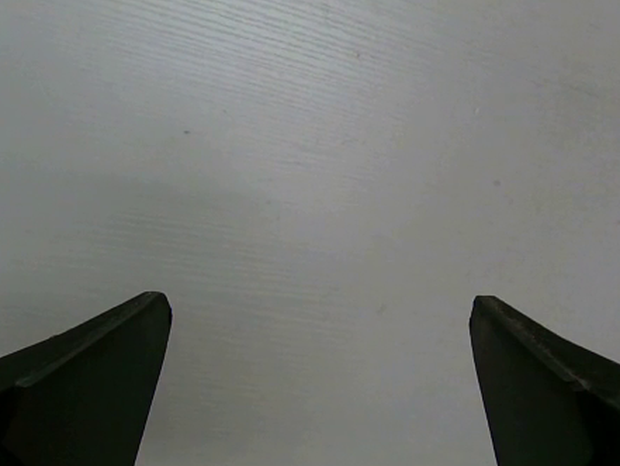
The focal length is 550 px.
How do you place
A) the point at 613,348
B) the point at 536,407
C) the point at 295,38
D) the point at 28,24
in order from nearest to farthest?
the point at 536,407
the point at 28,24
the point at 295,38
the point at 613,348

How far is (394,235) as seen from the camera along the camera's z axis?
0.373m

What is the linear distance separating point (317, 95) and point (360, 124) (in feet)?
0.111

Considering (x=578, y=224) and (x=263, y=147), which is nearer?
(x=263, y=147)

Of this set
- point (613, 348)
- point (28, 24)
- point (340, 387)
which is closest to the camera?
point (28, 24)

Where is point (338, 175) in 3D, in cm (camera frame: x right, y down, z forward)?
(1.9, -3.7, 35.7)

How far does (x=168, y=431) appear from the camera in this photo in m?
0.357

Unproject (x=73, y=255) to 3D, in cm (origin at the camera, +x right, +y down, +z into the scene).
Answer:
(-13.7, 1.3, 32.8)

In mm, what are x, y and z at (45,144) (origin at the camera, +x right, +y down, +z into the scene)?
(-147, -49, 315)

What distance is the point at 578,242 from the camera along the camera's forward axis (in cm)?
40.9

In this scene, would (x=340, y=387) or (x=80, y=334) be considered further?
(x=340, y=387)

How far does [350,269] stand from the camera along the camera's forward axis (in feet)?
1.211

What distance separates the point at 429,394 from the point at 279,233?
0.546 feet

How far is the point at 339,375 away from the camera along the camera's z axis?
0.379m

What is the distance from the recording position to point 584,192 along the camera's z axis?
1.324 feet

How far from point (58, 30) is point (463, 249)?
286 millimetres

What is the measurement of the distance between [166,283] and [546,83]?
0.291m

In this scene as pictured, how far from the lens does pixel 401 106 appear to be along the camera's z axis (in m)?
0.360

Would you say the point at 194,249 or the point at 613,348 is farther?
the point at 613,348

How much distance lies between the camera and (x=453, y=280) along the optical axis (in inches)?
15.32

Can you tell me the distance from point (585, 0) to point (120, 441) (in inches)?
16.05

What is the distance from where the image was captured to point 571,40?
0.382 metres

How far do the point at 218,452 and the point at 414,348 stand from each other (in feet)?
0.497
